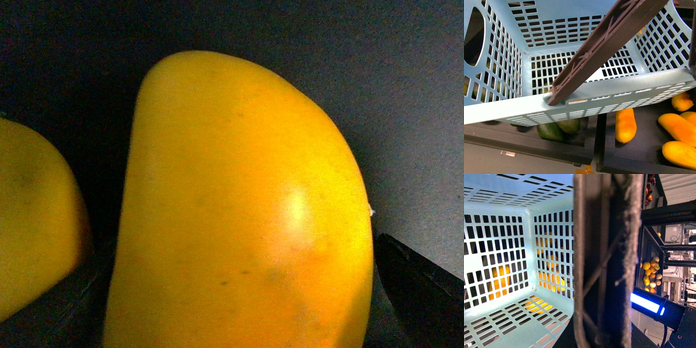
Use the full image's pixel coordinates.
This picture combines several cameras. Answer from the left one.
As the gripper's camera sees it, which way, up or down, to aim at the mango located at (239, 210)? up
